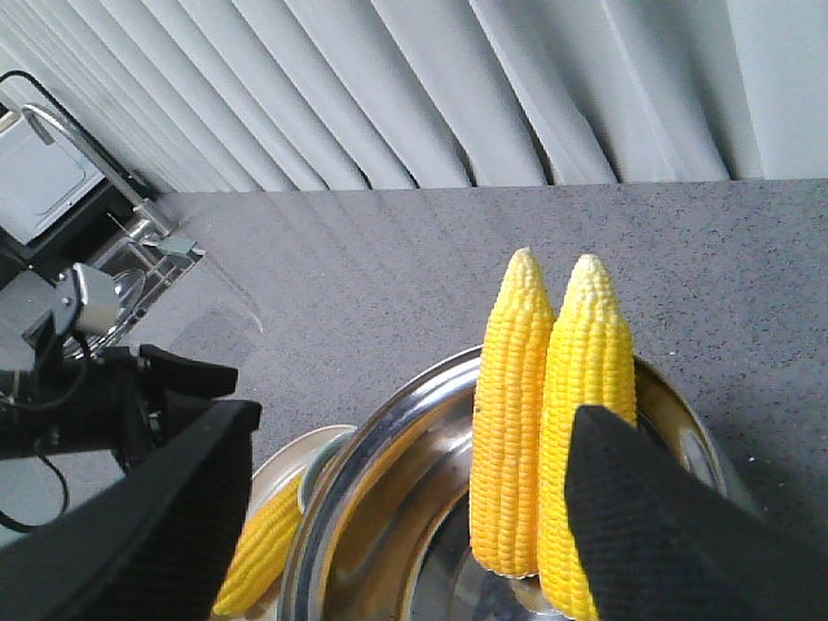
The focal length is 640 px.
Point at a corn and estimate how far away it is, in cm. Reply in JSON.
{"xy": [512, 359], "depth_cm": 34.3}
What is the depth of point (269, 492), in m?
0.621
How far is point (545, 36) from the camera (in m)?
0.605
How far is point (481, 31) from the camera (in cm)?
66.2
